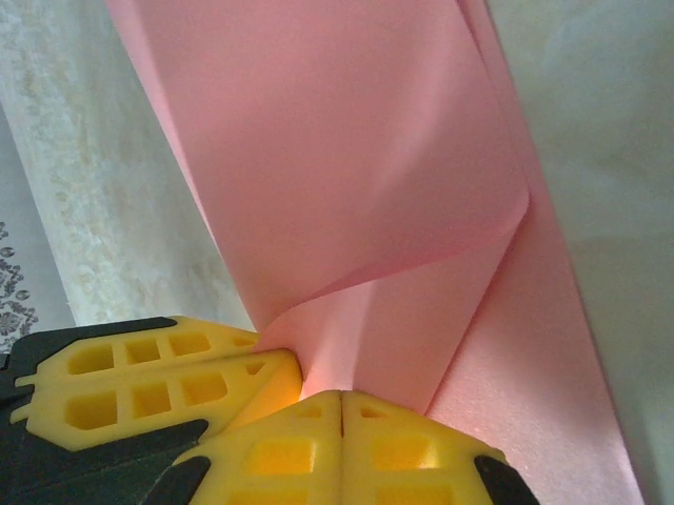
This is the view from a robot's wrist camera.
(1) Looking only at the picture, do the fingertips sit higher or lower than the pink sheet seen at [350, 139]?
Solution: lower
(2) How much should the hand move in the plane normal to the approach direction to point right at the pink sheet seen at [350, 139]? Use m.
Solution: 0.002 metres to the right, 0.057 metres up
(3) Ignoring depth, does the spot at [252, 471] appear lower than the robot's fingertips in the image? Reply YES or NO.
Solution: YES
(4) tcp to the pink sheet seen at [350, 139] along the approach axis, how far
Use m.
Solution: 0.017 metres
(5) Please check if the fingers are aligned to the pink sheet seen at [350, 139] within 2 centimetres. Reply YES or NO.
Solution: NO
